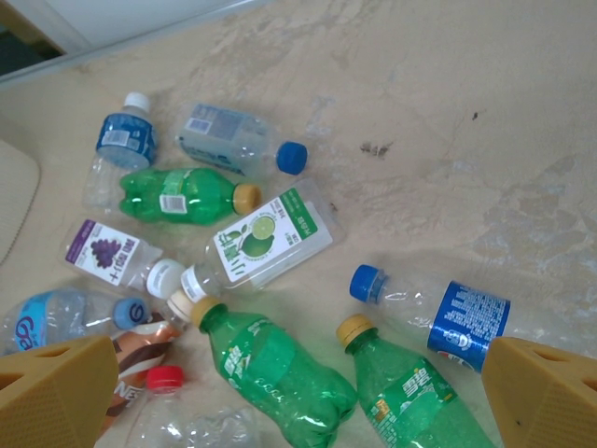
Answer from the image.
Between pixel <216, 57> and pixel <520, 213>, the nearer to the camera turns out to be pixel <520, 213>.
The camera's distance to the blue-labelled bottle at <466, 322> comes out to 24.5 centimetres.
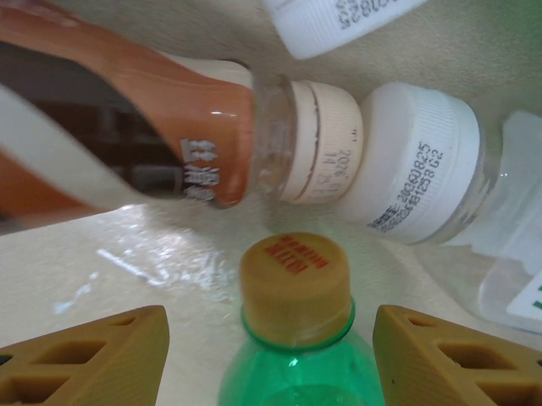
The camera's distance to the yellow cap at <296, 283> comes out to 7.9 centimetres.
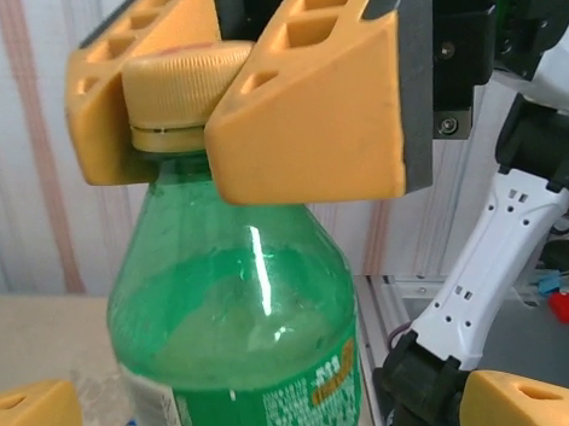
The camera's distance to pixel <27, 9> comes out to 59.9 centimetres.
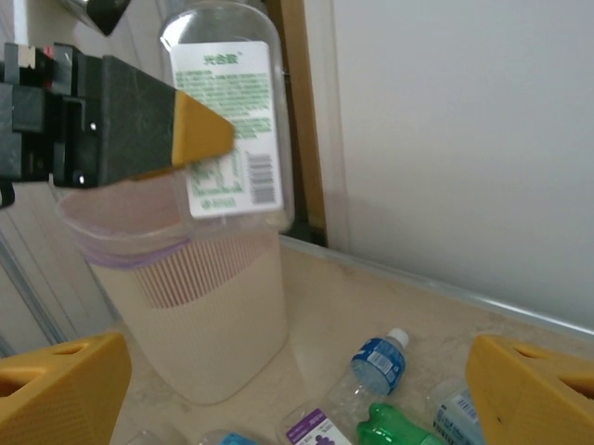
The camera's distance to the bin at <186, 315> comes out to 43.1 centimetres.
